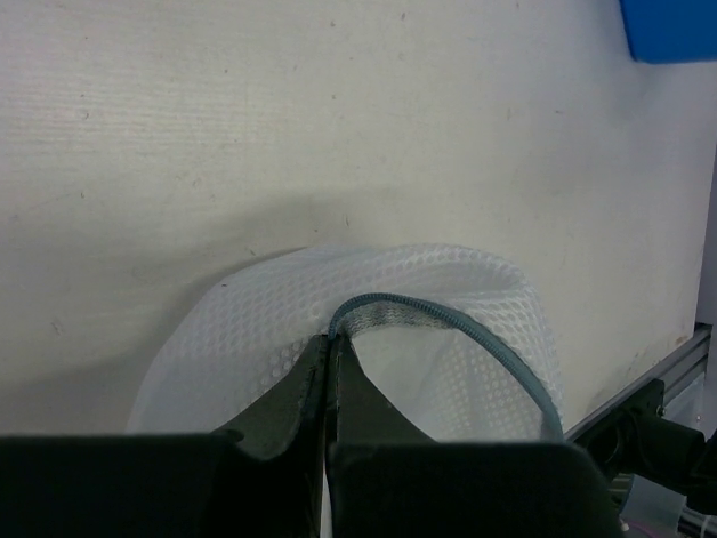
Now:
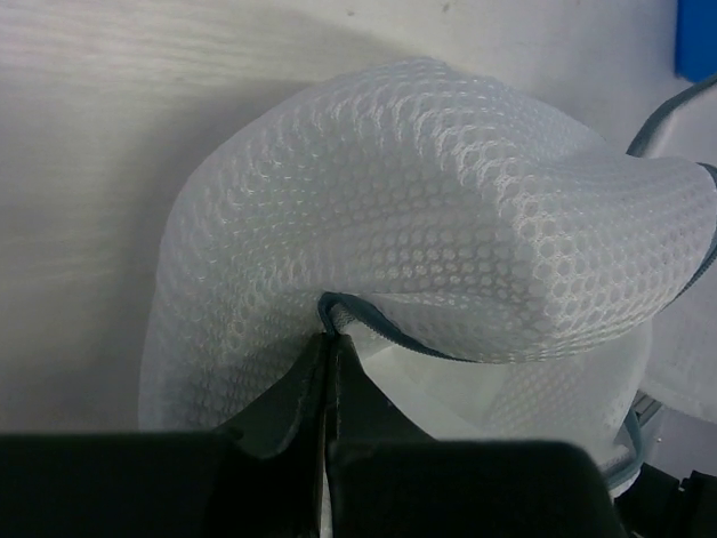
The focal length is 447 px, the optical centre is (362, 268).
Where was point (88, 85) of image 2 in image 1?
[174, 76]
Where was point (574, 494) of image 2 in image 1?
on the gripper
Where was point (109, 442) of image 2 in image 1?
on the gripper
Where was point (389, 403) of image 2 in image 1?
on the gripper
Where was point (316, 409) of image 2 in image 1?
on the gripper
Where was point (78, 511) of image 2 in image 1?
on the gripper
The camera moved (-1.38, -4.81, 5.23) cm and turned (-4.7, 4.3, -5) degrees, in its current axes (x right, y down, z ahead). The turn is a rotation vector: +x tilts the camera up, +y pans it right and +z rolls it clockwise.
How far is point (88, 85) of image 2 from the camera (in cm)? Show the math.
Same point in image 1: (174, 76)
Lens distortion: small
Corrected for the turn = (174, 76) rotated by (4.7, -4.3, 5) degrees = (145, 4)
Disparity in y = 4 − 85 = -81 px
Pixels from centre = 4 − 268 = -264 px
Depth = (focal length × move down − pixels from centre × move ahead) ÷ disparity = (447 × (-4.81) − (-264) × 5.23) ÷ (-81) = (-2150.07 − (-1380.72)) ÷ (-81) = -769.35 ÷ (-81) = 9.5 cm
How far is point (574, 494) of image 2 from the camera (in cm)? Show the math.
Same point in image 1: it moves with the camera, so can't triangulate
Depth by eye ≈ 3.1 cm
